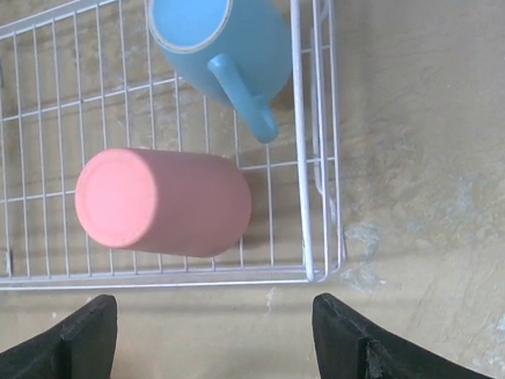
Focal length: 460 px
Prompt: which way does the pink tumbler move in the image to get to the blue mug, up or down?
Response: up

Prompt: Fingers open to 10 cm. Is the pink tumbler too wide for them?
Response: no

